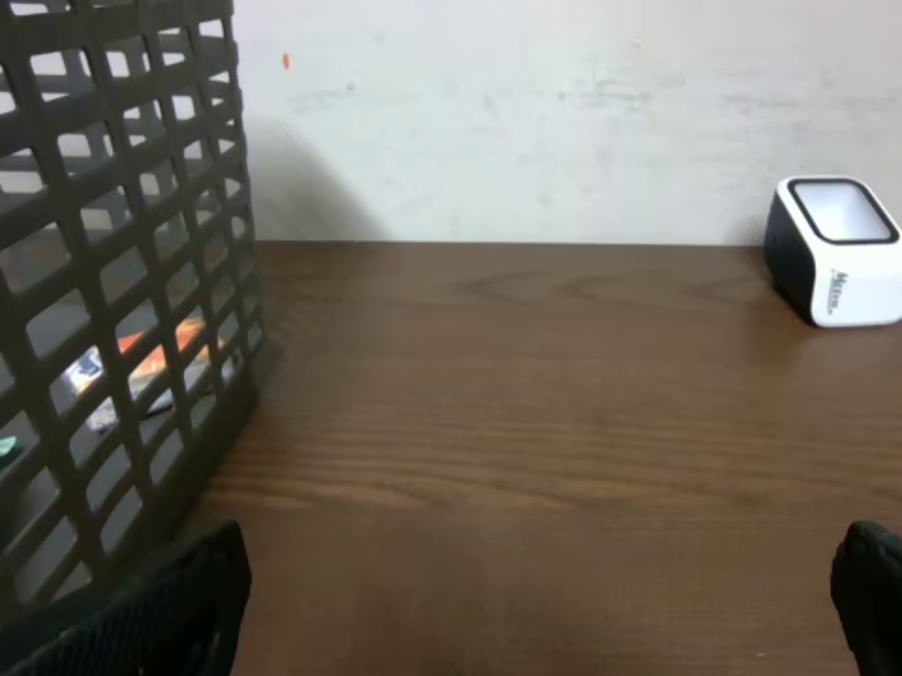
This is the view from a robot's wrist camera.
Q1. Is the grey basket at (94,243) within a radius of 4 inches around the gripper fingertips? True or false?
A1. false

